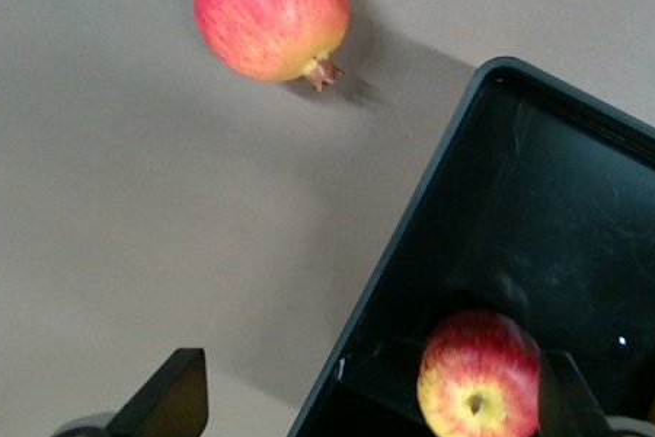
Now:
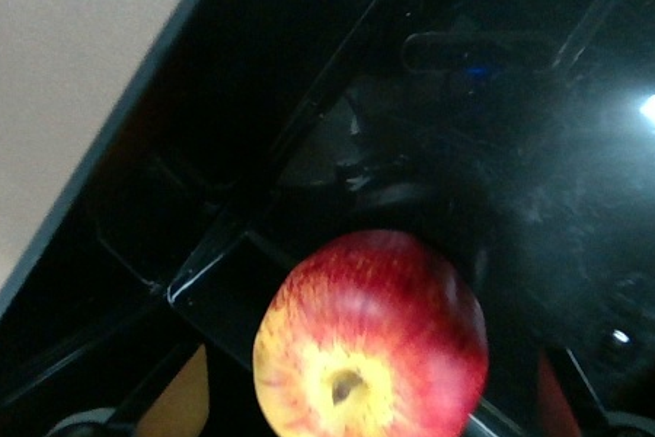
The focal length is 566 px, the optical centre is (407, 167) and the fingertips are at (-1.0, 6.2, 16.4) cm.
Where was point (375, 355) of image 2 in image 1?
[490, 383]
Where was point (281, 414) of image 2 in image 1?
[445, 427]
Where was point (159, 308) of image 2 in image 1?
[335, 384]
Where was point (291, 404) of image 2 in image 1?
[450, 420]
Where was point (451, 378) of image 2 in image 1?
[532, 387]
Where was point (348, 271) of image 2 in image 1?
[465, 341]
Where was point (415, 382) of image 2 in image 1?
[514, 393]
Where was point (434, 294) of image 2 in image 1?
[513, 343]
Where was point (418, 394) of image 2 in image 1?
[517, 399]
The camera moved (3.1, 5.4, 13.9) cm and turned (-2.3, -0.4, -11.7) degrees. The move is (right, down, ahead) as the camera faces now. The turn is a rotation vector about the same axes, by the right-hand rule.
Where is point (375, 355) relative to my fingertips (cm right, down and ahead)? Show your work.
In image 1: (490, 383)
Lens distortion: small
Without the rotation = (490, 383) rotated by (2.3, 0.4, 11.7) degrees = (450, 370)
Parallax in x = 450 - 375 = 75 px
Pixels from centre = 450 - 407 = 43 px
Depth = (focal length * move right - pixels from centre * move ahead) / parallax = (566 * 3.1 - 43 * 13.9) / 75 = (1754.6 - 597.7) / 75 = 1156.9 / 75 = 15.4 cm
Right of the camera = (x - centre x) * depth / focal length = (375 - 407) * 15.4 / 566 = -0.9 cm
Down from the camera = (y - centre y) * depth / focal length = (355 - 167) * 15.4 / 566 = 5.1 cm
From the fingertips = (right, down, depth) - fingertips = (-0.9, 5.1, 15.4) - (-1.0, 6.2, 16.4) = (0.1, -1.1, -1.0) cm
Between the fingers? maybe
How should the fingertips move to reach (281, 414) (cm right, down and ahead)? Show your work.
In image 1: (445, 427)
Lens distortion: small
Without the rotation = (445, 427) rotated by (2.3, 0.4, 11.7) degrees = (398, 403)
Parallax in x = 398 - 281 = 117 px
Pixels from centre = 398 - 407 = -9 px
Depth = (focal length * move right - pixels from centre * move ahead) / parallax = (566 * 3.1 - (-9) * 13.9) / 117 = (1754.6 - (-125.1)) / 117 = 1879.7 / 117 = 16.1 cm
Right of the camera = (x - centre x) * depth / focal length = (281 - 407) * 16.1 / 566 = -3.6 cm
Down from the camera = (y - centre y) * depth / focal length = (414 - 167) * 16.1 / 566 = 7.0 cm
From the fingertips = (right, down, depth) - fingertips = (-3.6, 7.0, 16.1) - (-1.0, 6.2, 16.4) = (-2.6, 0.8, -0.3) cm
Between the fingers? maybe
